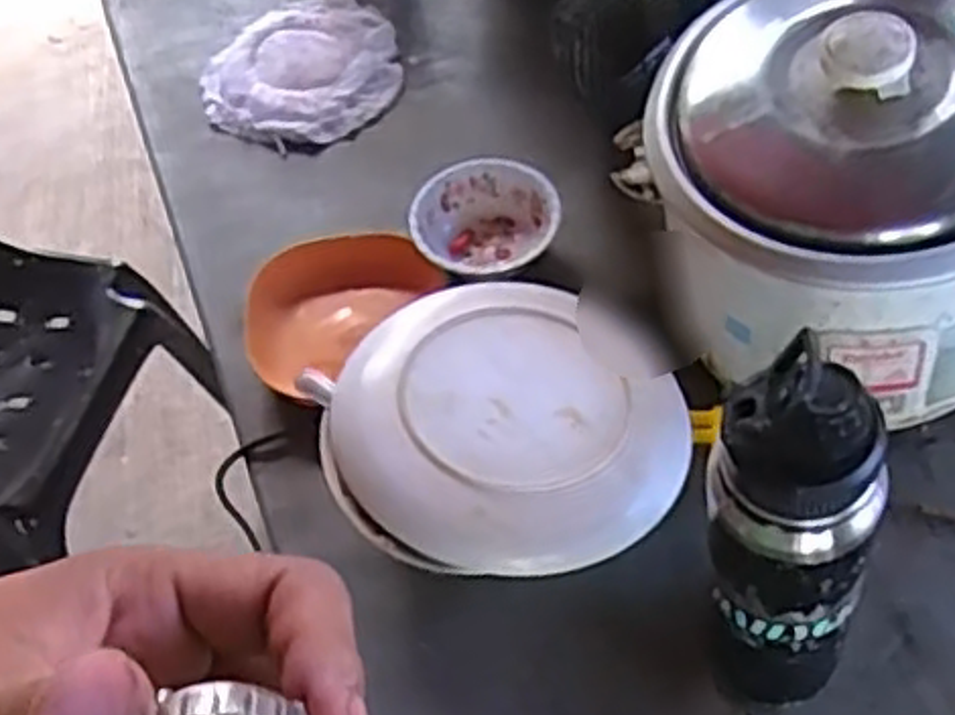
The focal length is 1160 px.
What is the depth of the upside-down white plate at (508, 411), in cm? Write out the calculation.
Opposite edges: (321, 431), (691, 429)
Physical size ~ 23.0 cm
Apparent size = sqrt((691 - 321)**2 + (431 - 429)**2) = 370 px
Depth = focal length * physical size / apparent size = 1160 * 23.0 / 370 = 72.1 cm
